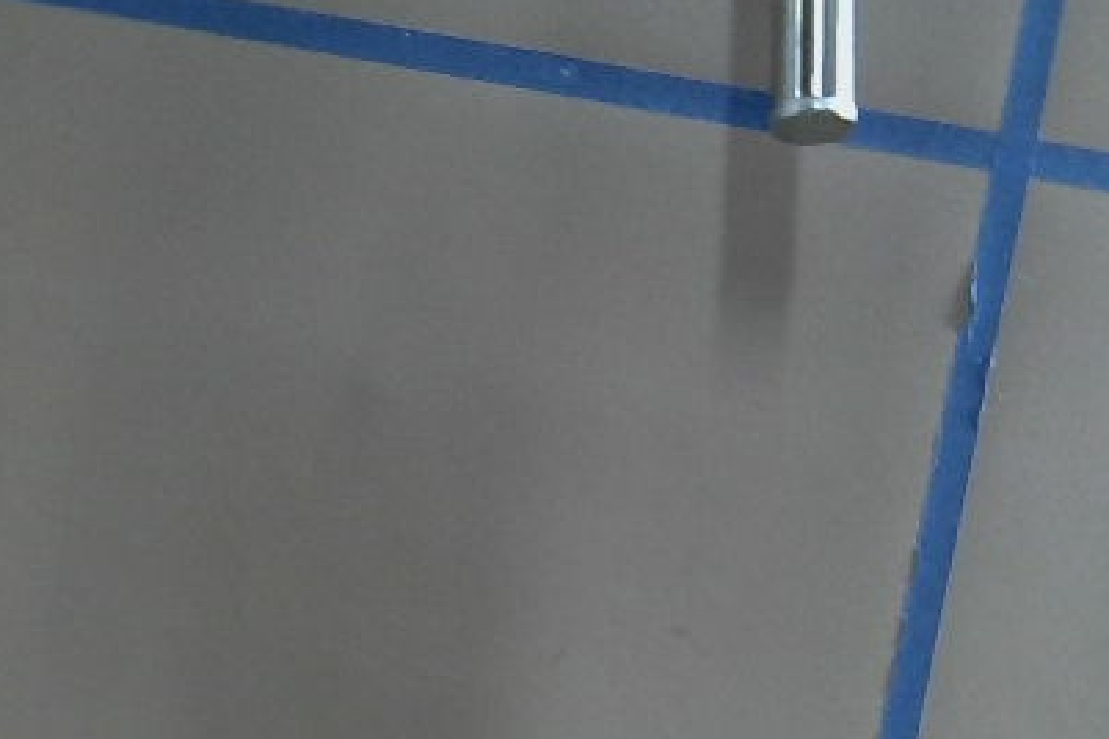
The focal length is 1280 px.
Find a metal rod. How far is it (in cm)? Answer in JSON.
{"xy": [815, 62], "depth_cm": 27.8}
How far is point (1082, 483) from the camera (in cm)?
33.8
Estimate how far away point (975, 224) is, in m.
0.34
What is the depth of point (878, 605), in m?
0.34
